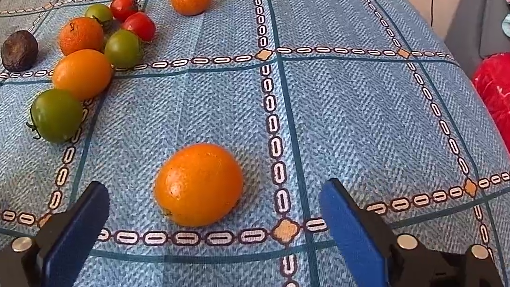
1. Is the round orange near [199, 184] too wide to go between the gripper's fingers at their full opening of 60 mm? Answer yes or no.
no
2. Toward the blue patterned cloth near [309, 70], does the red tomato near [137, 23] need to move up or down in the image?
down
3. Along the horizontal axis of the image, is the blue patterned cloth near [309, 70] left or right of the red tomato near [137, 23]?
right
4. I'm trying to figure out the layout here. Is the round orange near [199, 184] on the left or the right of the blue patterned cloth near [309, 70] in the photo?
left
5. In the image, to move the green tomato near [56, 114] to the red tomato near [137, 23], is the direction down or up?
up
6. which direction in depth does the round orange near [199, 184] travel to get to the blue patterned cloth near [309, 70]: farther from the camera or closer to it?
farther
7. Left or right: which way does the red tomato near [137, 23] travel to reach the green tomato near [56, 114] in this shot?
left
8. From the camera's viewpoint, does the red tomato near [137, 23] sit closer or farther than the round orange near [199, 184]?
farther
